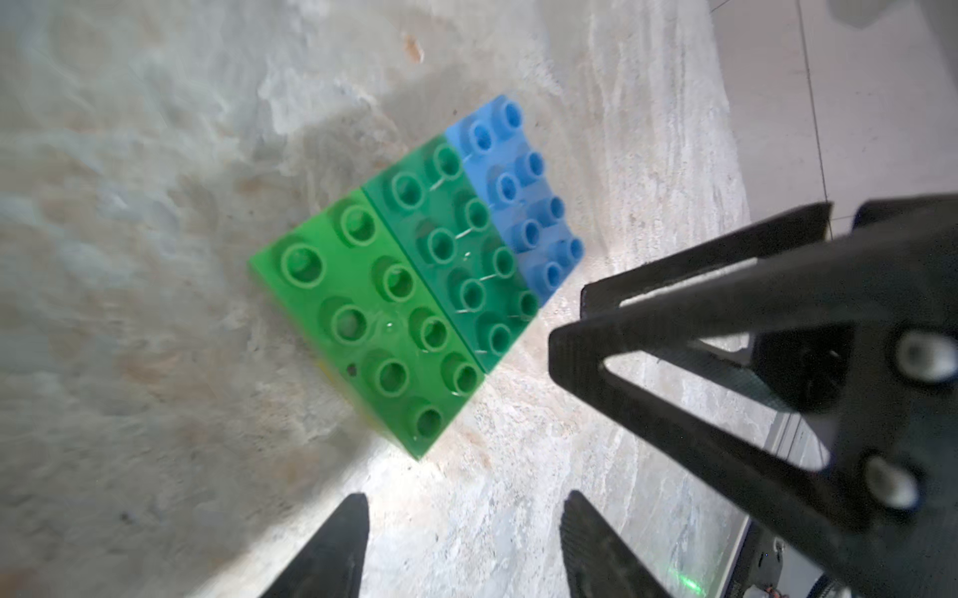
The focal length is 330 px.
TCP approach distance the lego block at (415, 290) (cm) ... 3.3
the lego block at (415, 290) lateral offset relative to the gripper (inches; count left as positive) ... 0.6
